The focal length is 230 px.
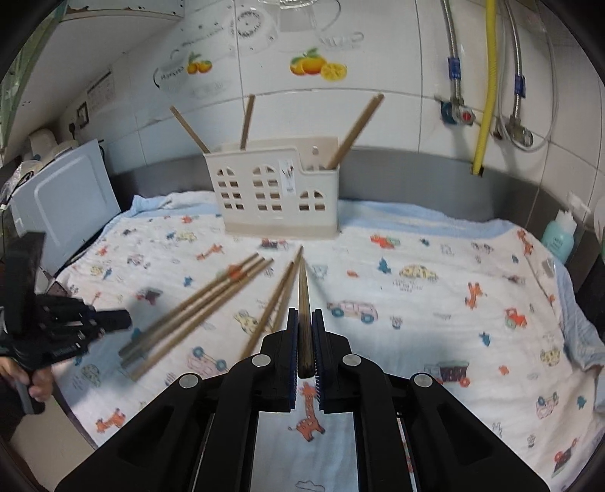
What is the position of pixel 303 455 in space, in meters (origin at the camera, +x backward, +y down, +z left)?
(-0.133, 0.155, -0.001)

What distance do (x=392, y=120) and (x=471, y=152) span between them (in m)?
0.169

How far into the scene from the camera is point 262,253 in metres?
0.336

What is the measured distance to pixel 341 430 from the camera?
0.148m

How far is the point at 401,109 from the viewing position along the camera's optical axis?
321 millimetres

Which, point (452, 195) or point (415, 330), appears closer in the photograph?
point (415, 330)

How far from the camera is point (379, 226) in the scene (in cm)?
37.2

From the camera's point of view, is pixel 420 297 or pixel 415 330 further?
pixel 420 297

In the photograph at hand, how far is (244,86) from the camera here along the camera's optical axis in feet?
1.143

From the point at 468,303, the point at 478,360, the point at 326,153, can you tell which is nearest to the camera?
the point at 478,360

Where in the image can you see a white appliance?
[72,197]

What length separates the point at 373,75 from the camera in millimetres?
294

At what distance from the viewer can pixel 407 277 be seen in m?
0.276

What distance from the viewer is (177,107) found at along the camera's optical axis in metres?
0.390

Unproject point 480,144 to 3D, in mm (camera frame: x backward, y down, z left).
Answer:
(-295, -207, -329)

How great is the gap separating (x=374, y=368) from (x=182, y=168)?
0.548m

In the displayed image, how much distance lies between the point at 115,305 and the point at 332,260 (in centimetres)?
33.4

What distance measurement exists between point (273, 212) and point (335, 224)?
0.095 m
